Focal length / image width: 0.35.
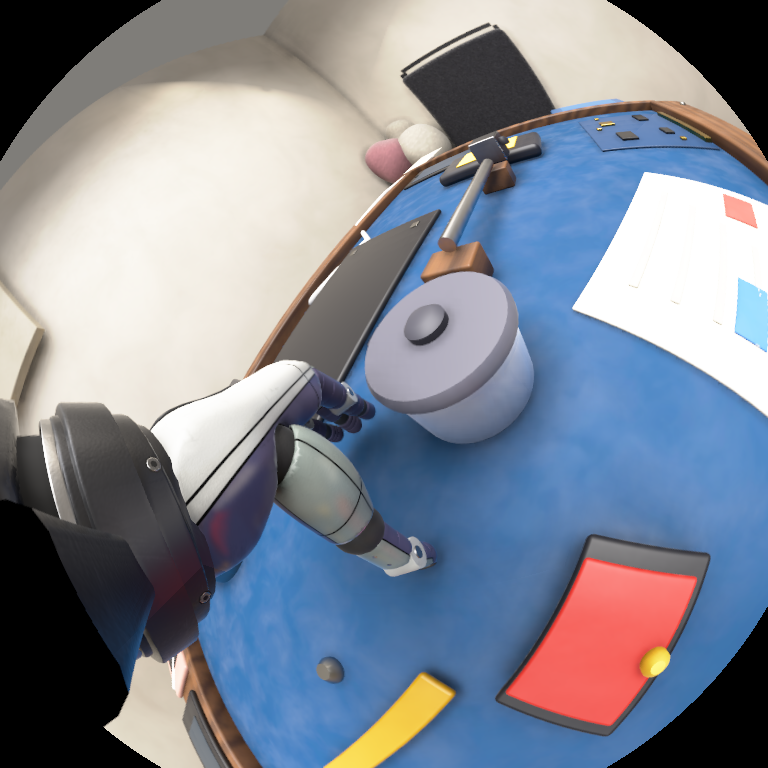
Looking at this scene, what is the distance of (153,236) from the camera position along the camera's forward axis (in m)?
0.679

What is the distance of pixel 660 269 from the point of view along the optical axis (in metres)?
0.106

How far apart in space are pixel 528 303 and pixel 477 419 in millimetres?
116

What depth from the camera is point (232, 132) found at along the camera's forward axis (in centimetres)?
76.6

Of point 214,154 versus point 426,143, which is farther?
point 426,143

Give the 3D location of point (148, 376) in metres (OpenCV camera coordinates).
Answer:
(-0.914, -0.029, 0.755)

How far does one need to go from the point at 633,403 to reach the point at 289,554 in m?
0.287

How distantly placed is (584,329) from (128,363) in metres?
1.243

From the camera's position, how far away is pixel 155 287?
0.734 metres

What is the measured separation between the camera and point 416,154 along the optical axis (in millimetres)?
1223

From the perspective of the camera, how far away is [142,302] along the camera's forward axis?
70.5 cm

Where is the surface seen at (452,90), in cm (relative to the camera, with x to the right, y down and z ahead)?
(41.5, -177.9, 86.9)

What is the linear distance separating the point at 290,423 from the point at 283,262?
125.1 centimetres

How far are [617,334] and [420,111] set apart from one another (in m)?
2.071

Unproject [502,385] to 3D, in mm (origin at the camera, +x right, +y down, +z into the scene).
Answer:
(59, 1, 123)

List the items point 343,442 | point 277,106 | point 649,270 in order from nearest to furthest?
point 649,270, point 343,442, point 277,106

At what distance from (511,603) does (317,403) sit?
0.139 metres

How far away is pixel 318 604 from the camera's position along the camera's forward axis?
0.507 feet

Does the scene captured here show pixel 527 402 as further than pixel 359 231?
No

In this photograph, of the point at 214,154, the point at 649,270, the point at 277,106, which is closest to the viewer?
the point at 649,270

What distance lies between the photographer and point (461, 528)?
13.3 cm

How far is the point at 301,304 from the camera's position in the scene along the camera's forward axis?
0.548 meters
